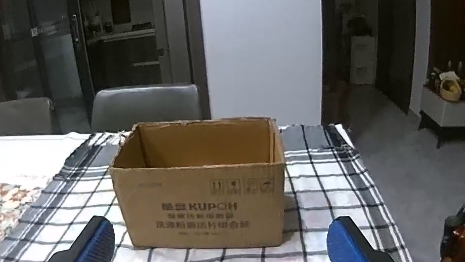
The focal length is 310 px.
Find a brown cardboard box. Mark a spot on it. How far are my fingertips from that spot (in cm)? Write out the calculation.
Where the fingertips would meet: pixel (223, 217), depth ≈ 12.9 cm
Brown cardboard box: pixel (192, 183), depth ≈ 39.6 cm
Ahead = object depth - fingertip depth = 39.6 - 12.9 = 26.7 cm
Right of the fingertips ≈ -3.8 cm
Down from the fingertips ≈ 3.1 cm
Straight-line distance = sqrt(ahead^2 + right^2 + down^2) = sqrt(26.7^2 + (-3.8)^2 + 3.1^2) = 27.1 cm
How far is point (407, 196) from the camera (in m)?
1.544
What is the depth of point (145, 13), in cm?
369.7
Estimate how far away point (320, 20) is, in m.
1.412
